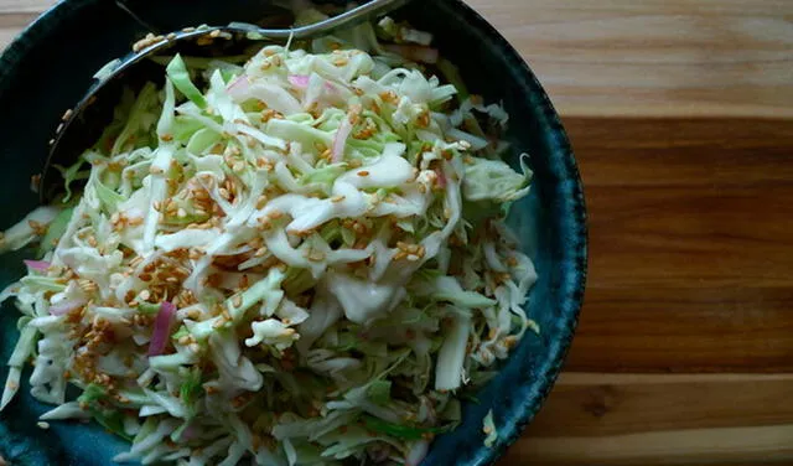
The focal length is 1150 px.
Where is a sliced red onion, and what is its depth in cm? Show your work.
Pixel: (415, 52)
Edge pixels: (383, 47), (438, 57)
Span in the image = sqrt((438 - 383)^2 + (57 - 47)^2) = 56 px
Physical span ≈ 2.0 cm
Distance from the camera = focal length * physical span / span in the image = 1150 * 2.0 / 56 = 41.1 cm
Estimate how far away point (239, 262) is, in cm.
36.9
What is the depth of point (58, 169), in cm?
41.2
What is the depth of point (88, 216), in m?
0.397
